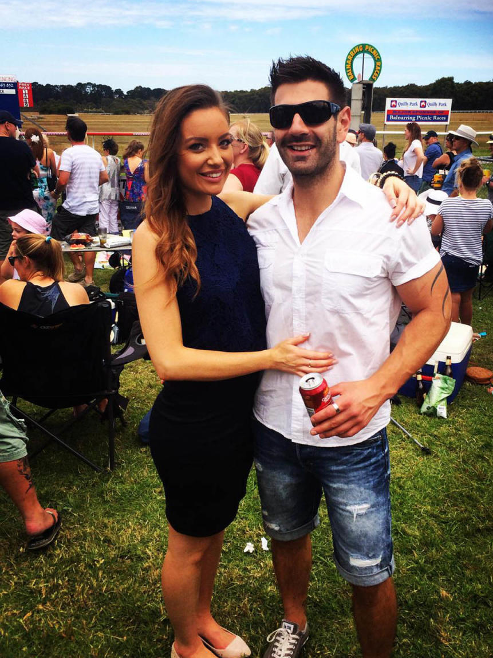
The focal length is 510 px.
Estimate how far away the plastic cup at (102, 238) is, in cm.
633.2
